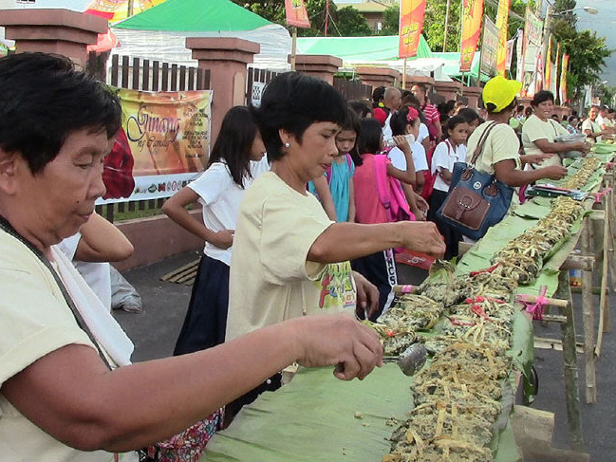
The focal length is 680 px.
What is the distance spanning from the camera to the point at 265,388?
2.69 meters

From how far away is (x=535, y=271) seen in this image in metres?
3.68

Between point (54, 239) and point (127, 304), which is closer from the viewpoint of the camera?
point (54, 239)

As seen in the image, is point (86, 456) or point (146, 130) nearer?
point (86, 456)

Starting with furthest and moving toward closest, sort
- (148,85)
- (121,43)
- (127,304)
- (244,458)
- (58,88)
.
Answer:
(121,43) → (148,85) → (127,304) → (244,458) → (58,88)

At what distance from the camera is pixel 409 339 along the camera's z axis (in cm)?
257

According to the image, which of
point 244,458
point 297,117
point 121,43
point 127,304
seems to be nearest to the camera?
point 244,458

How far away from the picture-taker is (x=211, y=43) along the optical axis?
25.0ft

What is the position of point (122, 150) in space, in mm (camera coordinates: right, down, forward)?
(-1398, -609, 5114)

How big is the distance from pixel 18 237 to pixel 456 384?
4.90ft

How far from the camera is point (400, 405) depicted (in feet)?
7.01

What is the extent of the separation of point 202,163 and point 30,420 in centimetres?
669

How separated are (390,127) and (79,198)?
21.5ft

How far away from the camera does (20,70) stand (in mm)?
1096

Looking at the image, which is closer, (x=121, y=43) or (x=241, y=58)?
(x=241, y=58)

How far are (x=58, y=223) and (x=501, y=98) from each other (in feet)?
15.6

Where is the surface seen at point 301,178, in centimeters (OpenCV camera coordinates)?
(-2, -18, 230)

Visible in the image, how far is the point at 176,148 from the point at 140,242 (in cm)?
106

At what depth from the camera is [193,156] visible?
7371mm

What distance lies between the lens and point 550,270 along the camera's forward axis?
3.78 m

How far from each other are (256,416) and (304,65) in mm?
8461

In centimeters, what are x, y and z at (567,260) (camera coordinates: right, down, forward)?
(159, 18, 414)

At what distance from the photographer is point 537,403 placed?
454 cm
